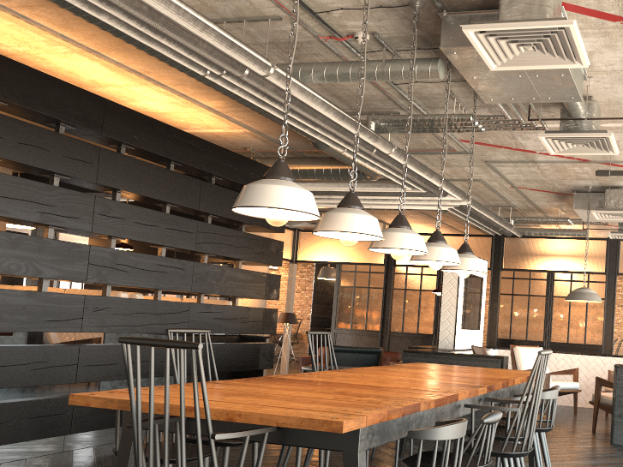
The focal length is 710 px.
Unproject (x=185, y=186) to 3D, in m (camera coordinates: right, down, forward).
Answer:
(-1.09, -0.42, 7.08)

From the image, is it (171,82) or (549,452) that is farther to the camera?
(171,82)

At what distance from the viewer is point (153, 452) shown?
2676 mm

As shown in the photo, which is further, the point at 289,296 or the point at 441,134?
the point at 289,296

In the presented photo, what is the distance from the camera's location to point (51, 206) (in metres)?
5.84

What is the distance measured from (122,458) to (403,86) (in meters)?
3.90

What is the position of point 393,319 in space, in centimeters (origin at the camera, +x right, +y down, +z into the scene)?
(157, 165, 1376)

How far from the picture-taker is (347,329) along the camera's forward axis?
14.2 metres

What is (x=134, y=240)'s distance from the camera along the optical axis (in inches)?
257

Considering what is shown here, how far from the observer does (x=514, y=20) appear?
146 inches

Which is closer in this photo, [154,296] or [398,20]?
[398,20]

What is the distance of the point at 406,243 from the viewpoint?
4.13 metres

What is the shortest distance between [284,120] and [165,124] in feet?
12.6

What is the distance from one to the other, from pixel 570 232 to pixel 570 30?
902 centimetres

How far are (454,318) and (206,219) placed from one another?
3350mm

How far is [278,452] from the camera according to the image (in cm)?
610

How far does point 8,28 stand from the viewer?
6.06 m

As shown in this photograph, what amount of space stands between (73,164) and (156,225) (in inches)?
38.3

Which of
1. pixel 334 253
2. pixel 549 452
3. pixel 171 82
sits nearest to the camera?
pixel 549 452

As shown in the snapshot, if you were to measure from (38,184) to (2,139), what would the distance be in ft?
1.28

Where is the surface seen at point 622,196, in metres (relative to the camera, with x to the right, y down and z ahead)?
(3.98, -0.51, 8.69)

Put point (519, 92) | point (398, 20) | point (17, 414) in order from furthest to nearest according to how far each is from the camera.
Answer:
point (17, 414) > point (519, 92) > point (398, 20)

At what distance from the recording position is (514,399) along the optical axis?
420 cm
